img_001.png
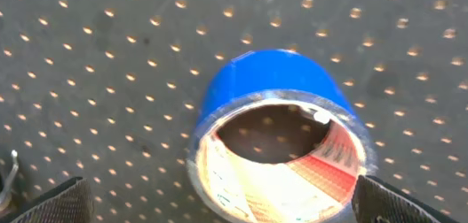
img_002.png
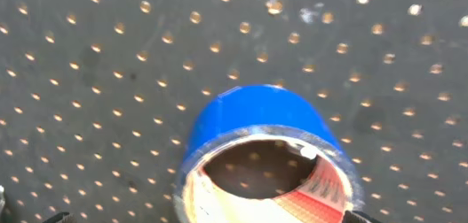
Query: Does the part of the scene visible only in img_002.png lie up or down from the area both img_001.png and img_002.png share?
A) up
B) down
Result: A
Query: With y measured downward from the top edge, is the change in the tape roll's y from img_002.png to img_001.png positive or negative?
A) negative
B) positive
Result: A
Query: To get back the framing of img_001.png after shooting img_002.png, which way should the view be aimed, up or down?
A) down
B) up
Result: A
